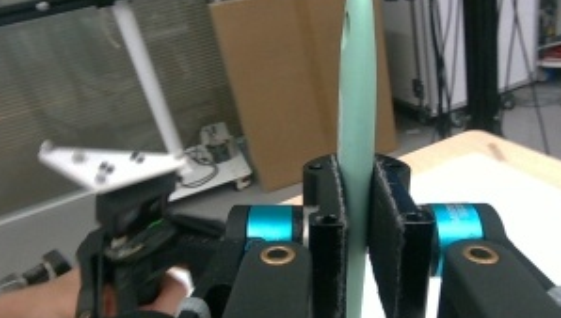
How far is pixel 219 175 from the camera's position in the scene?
214.1 centimetres

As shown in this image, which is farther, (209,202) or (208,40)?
(208,40)

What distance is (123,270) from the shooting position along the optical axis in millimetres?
267

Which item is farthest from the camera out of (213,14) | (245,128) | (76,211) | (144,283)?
(76,211)

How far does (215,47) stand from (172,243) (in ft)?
7.266

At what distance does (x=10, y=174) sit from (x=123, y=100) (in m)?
0.734

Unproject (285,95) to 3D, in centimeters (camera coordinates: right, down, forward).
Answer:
(2.6, -29.2, 189.5)

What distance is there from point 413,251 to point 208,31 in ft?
7.935

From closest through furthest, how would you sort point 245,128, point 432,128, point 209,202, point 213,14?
point 213,14
point 245,128
point 209,202
point 432,128

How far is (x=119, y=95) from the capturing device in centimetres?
241.0

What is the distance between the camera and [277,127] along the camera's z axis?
194.5 cm

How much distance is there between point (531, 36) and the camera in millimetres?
2306

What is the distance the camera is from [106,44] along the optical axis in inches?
90.59

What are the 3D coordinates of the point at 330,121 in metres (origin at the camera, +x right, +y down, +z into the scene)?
(0.246, -0.182, 1.987)

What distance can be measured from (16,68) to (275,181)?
1.465 metres

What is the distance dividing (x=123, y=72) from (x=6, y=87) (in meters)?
0.570

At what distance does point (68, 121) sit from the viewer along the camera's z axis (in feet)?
7.795

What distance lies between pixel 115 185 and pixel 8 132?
2.446 meters

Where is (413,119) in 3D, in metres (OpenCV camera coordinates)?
(0.786, -0.233, 2.377)

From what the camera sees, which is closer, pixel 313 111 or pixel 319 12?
pixel 319 12

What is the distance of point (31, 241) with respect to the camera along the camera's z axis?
7.246 ft

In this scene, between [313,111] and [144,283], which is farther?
[313,111]

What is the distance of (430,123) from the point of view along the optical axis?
222.7 centimetres
